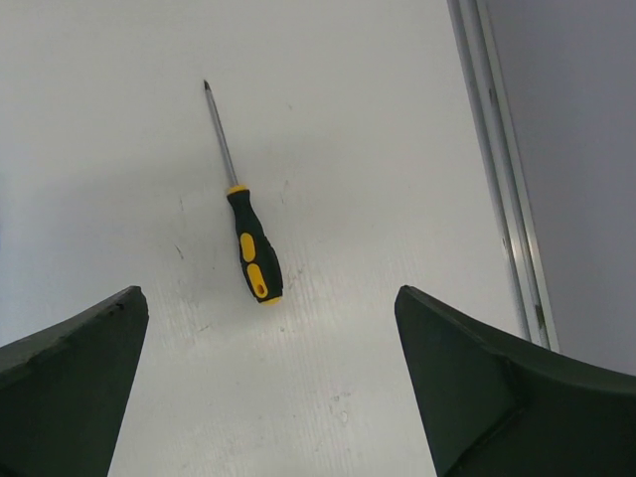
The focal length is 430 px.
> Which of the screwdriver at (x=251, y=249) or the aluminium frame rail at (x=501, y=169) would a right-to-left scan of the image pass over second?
the screwdriver
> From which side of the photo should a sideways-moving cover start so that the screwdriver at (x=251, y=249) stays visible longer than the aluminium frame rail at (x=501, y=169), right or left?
right
